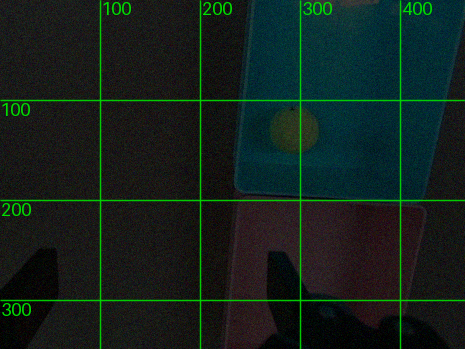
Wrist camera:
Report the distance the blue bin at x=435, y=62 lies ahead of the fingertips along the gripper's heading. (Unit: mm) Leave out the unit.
280
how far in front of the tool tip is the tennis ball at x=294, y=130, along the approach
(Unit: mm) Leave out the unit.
306
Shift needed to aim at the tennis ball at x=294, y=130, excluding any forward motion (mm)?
right: 151, up: 21
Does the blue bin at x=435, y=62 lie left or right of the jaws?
right
